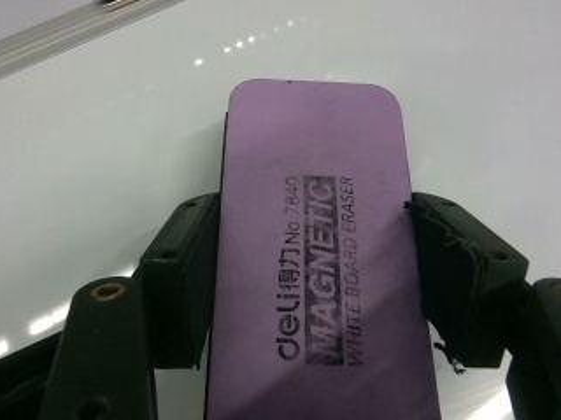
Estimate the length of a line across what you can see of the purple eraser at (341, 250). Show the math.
Actual span ≈ 4.5 cm
Edges: (220, 250), (414, 250)
Span in the image = 414 - 220 = 194 px
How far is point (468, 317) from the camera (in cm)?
6.8
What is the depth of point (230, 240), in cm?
8.6
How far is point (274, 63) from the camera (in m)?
0.153
